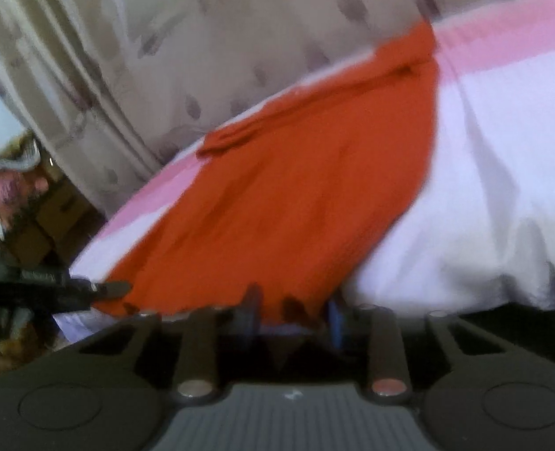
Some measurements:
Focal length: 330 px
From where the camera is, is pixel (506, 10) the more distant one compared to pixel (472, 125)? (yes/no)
yes

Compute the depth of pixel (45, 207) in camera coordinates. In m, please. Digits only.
1.01

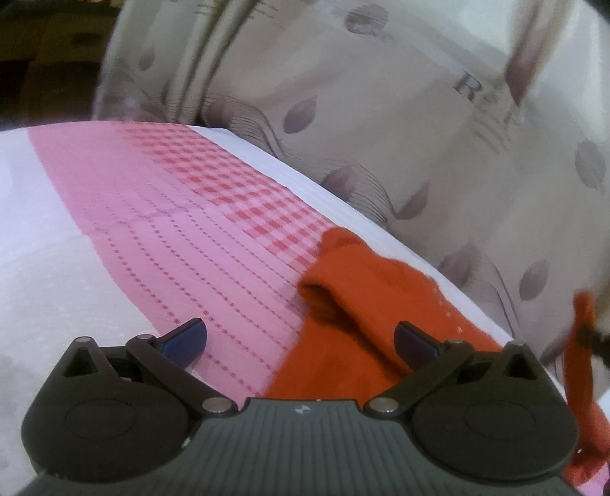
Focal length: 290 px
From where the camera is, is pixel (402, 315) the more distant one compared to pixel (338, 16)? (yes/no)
no

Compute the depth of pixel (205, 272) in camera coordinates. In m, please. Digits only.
0.19

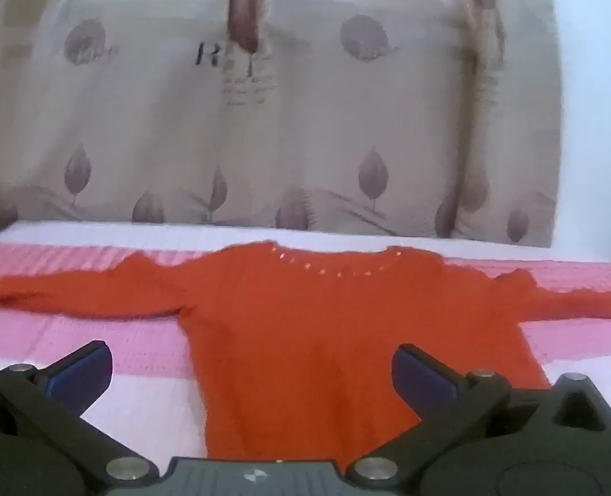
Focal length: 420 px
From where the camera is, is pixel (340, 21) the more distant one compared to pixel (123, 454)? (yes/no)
yes

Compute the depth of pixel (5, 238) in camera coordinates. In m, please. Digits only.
0.60

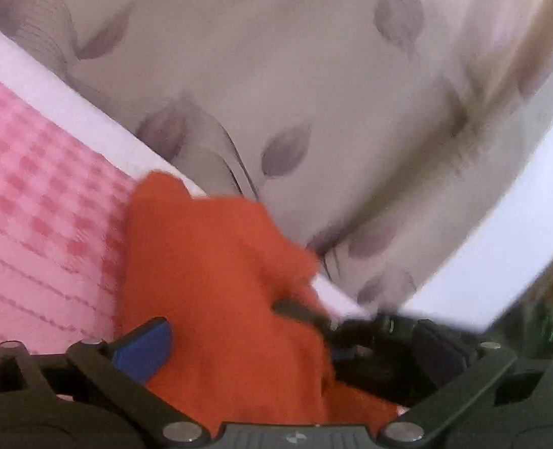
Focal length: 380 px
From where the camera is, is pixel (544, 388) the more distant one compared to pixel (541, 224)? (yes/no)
no

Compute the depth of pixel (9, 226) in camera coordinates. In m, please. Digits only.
0.16

